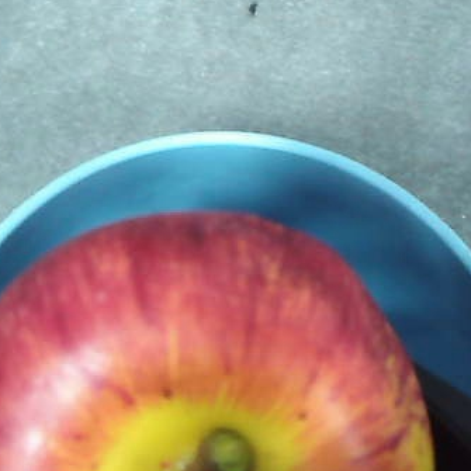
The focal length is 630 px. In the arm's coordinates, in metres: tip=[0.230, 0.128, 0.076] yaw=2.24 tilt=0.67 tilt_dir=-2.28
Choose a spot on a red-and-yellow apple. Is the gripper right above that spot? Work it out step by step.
Red-and-yellow apple: pixel (196, 374)
Where the gripper would land: (197, 368)
Error right in the image ~ 0.006 m
Error up in the image ~ -0.004 m
Image right, in the arm's axes = (cos(yaw), sin(yaw)) = (cos(2.24), sin(2.24)) = (-0.620, 0.784)
Image up, in the arm's axes = (-sin(yaw), cos(yaw)) = (-0.784, -0.620)
Move = error right * image right + error up * image up = 0.006 * (-0.620, 0.784) + (-0.004) * (-0.784, -0.620) = (-0.001, 0.007) m
New position = tip + move = (0.230, 0.128) + (-0.001, 0.007) = (0.229, 0.135) m
Distance to move = sqrt((-0.001)**2 + 0.007**2) = 0.007 m
Lined up (within 0.02 m)? 0.007 < 0.02, so yes
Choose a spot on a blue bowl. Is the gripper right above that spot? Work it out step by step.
Blue bowl: pixel (293, 182)
Where the gripper would land: (197, 368)
Error right in the image ~ 0.019 m
Error up in the image ~ 0.041 m
Image right, in the arm's axes = (cos(yaw), sin(yaw)) = (cos(2.24), sin(2.24)) = (-0.620, 0.784)
Image up, in the arm's axes = (-sin(yaw), cos(yaw)) = (-0.784, -0.620)
Move = error right * image right + error up * image up = 0.019 * (-0.620, 0.784) + 0.041 * (-0.784, -0.620) = (-0.044, -0.011) m
New position = tip + move = (0.230, 0.128) + (-0.044, -0.011) = (0.186, 0.117) m
Distance to move = sqrt((-0.044)**2 + (-0.011)**2) = 0.045 m
Lined up (within 0.02 m)? 0.045 >= 0.02, so no
